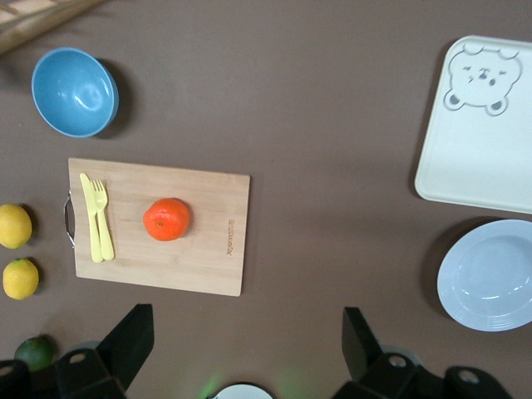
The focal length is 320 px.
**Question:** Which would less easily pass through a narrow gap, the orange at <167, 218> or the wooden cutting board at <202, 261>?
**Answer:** The wooden cutting board

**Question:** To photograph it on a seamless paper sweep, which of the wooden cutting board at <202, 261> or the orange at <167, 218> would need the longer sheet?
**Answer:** The wooden cutting board

